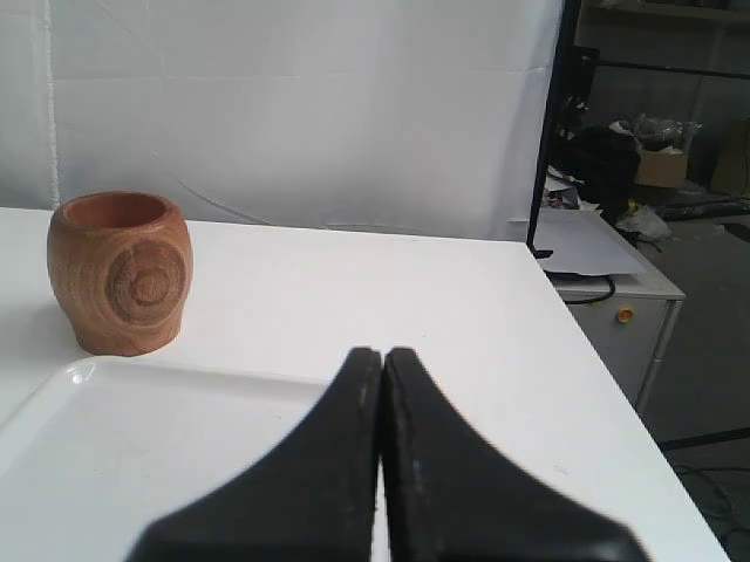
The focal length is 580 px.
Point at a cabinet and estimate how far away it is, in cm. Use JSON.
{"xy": [615, 310], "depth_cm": 101.9}
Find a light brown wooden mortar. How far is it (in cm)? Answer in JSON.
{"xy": [121, 273], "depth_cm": 41.6}
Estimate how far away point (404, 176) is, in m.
0.791
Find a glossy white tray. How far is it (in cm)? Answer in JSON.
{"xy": [128, 451], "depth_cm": 36.8}
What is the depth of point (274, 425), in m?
0.402
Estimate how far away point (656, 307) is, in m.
1.026
